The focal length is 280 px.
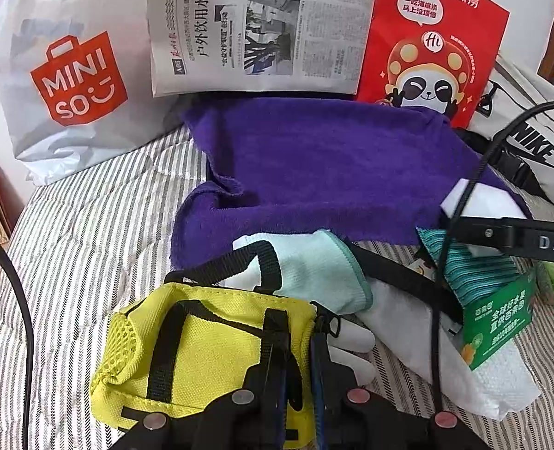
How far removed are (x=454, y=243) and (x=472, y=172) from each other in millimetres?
183

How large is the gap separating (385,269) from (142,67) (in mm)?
294

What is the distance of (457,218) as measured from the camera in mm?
167

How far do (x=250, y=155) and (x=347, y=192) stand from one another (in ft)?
0.351

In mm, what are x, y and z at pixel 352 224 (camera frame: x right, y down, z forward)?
(56, -1, 205)

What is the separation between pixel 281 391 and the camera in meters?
0.074

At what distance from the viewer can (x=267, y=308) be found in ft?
0.399

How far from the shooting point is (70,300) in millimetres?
170

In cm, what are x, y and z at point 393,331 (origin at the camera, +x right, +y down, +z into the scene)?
(7.8, 7.0, 16.9)

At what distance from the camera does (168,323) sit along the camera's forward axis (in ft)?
0.360

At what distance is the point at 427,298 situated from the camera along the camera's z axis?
0.581 ft

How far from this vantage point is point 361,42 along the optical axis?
0.304 m

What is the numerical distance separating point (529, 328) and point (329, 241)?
208 millimetres

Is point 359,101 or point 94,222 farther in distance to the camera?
point 359,101

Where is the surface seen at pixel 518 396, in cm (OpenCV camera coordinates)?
(18.3, 12.1, 12.4)

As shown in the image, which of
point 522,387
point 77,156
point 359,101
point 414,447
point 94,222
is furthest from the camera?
point 359,101

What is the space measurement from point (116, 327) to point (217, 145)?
0.616ft

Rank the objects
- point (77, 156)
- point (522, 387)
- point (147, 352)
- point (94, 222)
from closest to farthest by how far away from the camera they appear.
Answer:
1. point (147, 352)
2. point (522, 387)
3. point (94, 222)
4. point (77, 156)

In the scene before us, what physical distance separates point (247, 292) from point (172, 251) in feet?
0.281

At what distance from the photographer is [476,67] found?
12.41 inches

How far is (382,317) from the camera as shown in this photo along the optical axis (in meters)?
0.176

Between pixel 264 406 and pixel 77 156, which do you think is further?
pixel 77 156

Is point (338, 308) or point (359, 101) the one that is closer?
point (338, 308)
